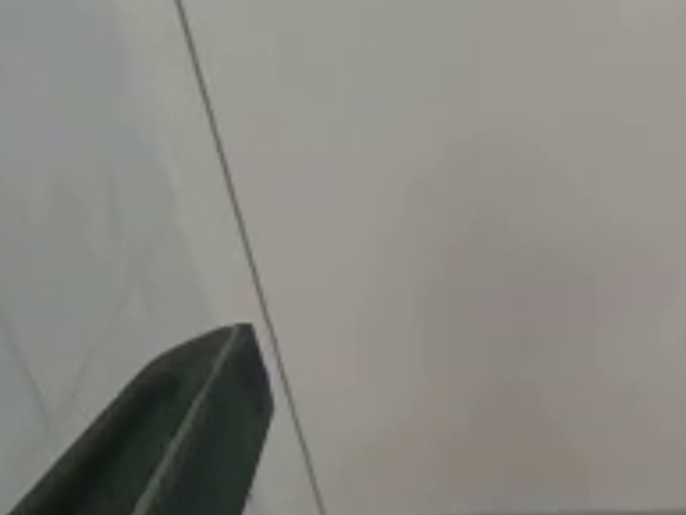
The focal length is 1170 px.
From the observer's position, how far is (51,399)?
61.5 cm

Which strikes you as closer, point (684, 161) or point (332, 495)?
point (684, 161)

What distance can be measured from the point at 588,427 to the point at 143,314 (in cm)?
31.5

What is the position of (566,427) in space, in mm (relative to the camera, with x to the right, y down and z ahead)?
(159, 123, 815)

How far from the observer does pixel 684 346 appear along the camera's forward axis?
0.761m

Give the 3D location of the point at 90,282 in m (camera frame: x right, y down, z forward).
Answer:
(-0.128, 0.016, 0.657)

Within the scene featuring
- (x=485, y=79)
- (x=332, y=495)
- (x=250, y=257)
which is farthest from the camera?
(x=332, y=495)

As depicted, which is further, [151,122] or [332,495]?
[332,495]

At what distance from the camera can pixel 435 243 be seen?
75.1 centimetres

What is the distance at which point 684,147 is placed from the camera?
68.3cm

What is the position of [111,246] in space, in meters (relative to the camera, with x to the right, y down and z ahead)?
(-0.121, -0.003, 0.678)

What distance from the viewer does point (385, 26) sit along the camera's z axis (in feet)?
2.233

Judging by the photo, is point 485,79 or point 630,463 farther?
point 630,463

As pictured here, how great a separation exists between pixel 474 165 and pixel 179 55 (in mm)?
178

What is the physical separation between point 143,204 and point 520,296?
23.7 cm

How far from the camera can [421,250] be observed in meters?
0.754

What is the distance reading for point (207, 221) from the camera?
0.771 meters

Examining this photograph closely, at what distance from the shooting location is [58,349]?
24.51 inches

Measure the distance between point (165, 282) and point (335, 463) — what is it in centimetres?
21.0

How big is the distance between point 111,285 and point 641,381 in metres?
0.351

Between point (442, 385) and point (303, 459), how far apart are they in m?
0.128

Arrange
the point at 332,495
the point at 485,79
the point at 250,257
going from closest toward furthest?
the point at 485,79 → the point at 250,257 → the point at 332,495

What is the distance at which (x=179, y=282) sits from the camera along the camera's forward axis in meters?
0.755
